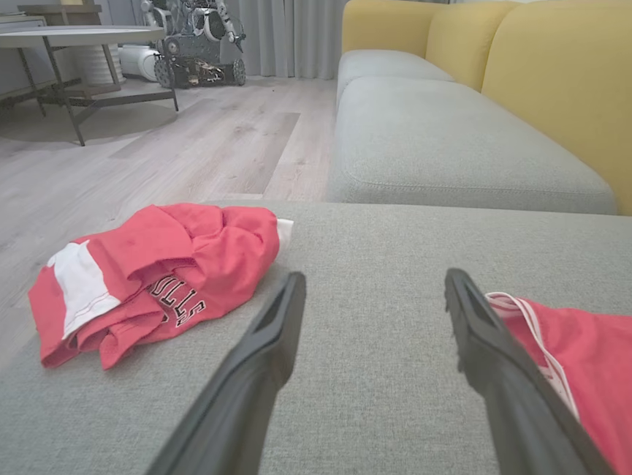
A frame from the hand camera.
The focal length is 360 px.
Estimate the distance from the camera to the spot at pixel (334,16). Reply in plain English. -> The depth of the spot at pixel (334,16) is 3.35 m.
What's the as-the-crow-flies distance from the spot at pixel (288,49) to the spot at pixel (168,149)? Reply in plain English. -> The real-world distance between the spot at pixel (288,49) and the spot at pixel (168,149) is approximately 2.28 m.
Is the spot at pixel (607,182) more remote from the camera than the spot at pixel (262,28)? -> No
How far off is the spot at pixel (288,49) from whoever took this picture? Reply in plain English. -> From the lens, the spot at pixel (288,49) is about 3.53 m away.
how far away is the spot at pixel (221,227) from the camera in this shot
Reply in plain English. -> The spot at pixel (221,227) sits 0.35 m from the camera.
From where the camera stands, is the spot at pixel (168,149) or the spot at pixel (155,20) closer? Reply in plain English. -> Out of the spot at pixel (168,149) and the spot at pixel (155,20), closest to the camera is the spot at pixel (168,149).
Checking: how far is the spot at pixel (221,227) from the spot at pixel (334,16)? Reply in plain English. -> The distance of the spot at pixel (221,227) from the spot at pixel (334,16) is about 3.64 m.
